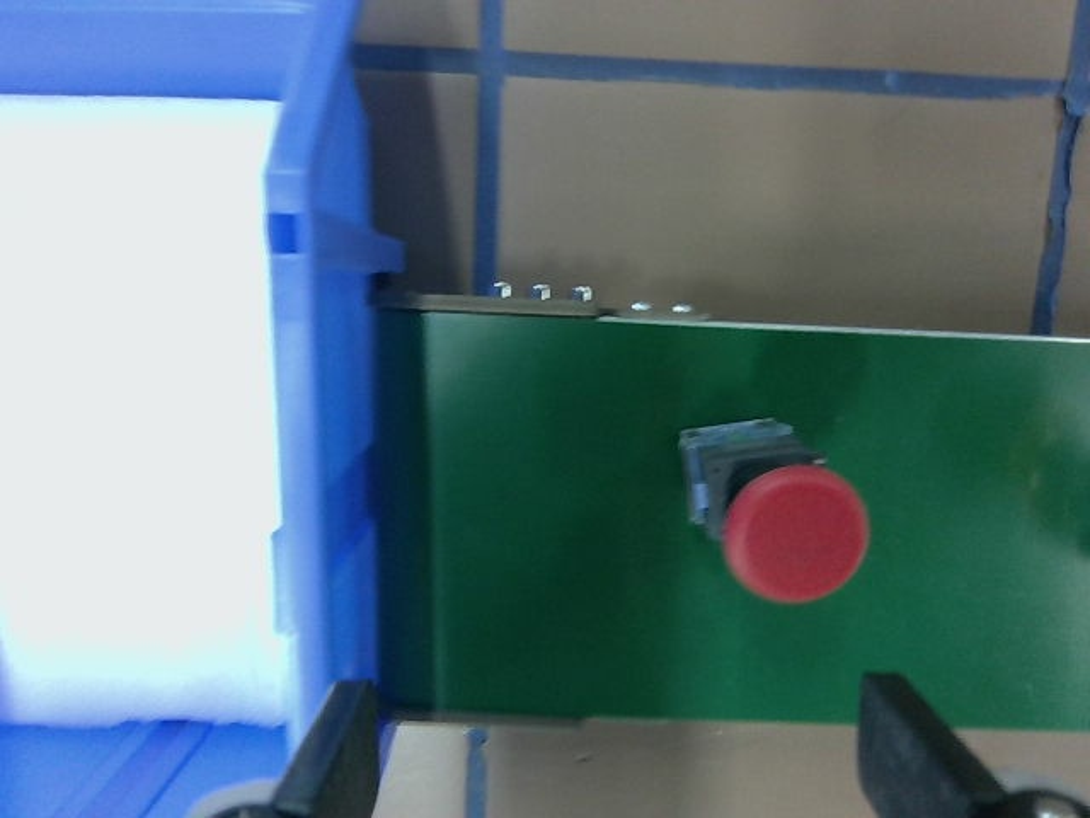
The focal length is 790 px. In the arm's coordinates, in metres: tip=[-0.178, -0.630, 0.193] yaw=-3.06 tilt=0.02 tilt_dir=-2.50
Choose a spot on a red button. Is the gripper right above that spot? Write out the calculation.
Red button: pixel (796, 529)
Where the gripper would land: (581, 536)
Error right in the picture ~ 0.058 m
Error up in the picture ~ 0.015 m
Picture right, in the arm's axes = (cos(yaw), sin(yaw)) = (cos(-3.06), sin(-3.06)) = (-0.997, -0.082)
Picture up, in the arm's axes = (-sin(yaw), cos(yaw)) = (0.082, -0.997)
Move = error right * picture right + error up * picture up = 0.058 * (-0.997, -0.082) + 0.015 * (0.082, -0.997) = (-0.057, -0.020) m
Target = tip + move = (-0.178, -0.630) + (-0.057, -0.020) = (-0.235, -0.650) m
Length of the move = sqrt((-0.057)**2 + (-0.020)**2) = 0.060 m
Lined up (within 0.02 m)? 0.060 >= 0.02, so no
